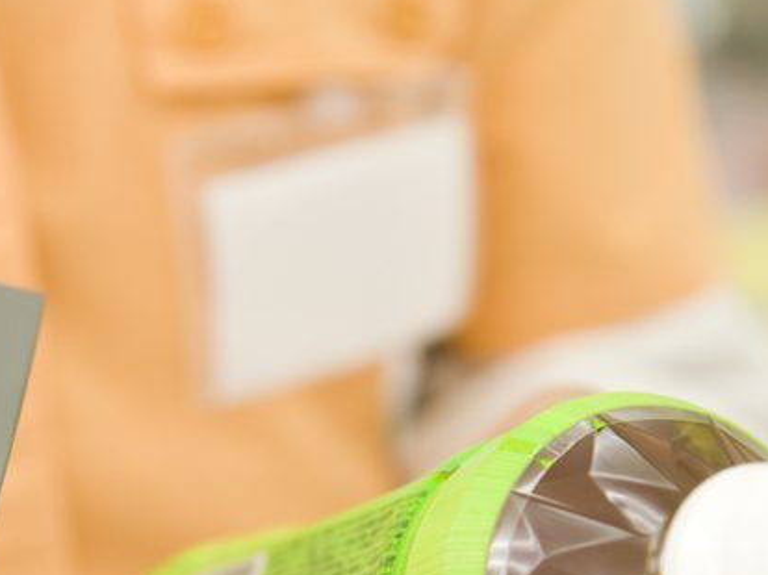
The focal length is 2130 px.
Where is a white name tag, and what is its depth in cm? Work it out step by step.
Location: (336, 255)
Edges: (203, 349), (473, 160)
Apparent size = √((473 - 203)² + (349 - 160)²) = 330 px
Real size ≈ 8.0 cm
Depth = focal length · real size / apparent size = 2130 · 8.0 / 330 = 51.6 cm
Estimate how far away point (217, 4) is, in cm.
48.2
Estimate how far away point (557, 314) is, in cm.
57.1
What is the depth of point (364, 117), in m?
0.51
